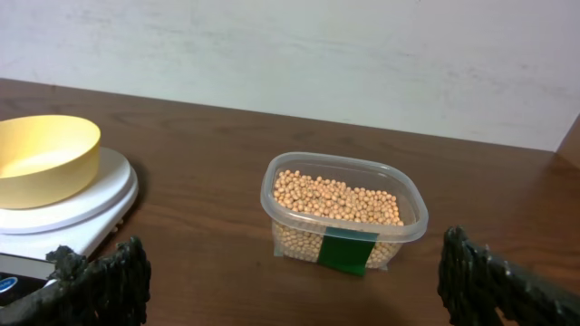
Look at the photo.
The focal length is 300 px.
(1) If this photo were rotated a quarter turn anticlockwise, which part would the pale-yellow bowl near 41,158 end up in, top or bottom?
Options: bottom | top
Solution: bottom
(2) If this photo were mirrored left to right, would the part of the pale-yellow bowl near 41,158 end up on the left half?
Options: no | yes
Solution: no
